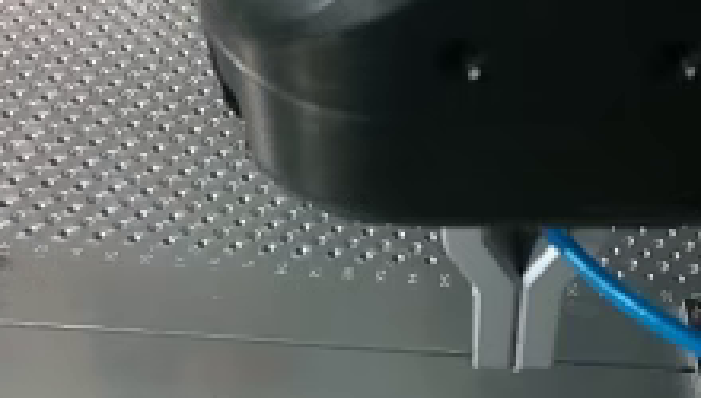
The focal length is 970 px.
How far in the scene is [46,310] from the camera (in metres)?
0.561

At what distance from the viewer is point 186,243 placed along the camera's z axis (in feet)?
1.975

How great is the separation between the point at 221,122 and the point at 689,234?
0.325 meters

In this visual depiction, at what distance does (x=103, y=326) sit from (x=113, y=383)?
4.0 cm

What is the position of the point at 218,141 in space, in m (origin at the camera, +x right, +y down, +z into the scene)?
(-0.088, -0.037, 0.666)

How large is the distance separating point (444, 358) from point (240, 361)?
115 millimetres

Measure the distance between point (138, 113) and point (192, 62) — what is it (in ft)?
0.214

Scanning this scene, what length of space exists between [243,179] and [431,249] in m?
0.132

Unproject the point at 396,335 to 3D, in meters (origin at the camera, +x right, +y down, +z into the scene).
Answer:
(0.026, 0.079, 0.558)

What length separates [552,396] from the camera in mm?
532

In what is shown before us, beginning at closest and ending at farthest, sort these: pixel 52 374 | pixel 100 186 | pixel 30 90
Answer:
pixel 52 374 → pixel 100 186 → pixel 30 90

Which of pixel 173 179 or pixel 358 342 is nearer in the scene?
pixel 358 342

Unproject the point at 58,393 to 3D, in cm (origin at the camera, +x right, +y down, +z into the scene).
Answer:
(-15.4, 10.3, 52.3)

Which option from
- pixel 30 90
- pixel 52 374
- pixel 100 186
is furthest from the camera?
pixel 30 90

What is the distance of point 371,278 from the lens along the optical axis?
58.8 cm

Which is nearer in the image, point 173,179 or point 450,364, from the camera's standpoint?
point 450,364

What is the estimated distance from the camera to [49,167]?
2.108 ft

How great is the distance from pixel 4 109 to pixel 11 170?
0.059 m

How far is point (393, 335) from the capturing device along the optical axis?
55.8 cm

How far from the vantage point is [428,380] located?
1.759 feet

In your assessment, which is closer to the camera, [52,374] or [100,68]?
[52,374]

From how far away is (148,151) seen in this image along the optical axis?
65.7 centimetres

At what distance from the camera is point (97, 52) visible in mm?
727
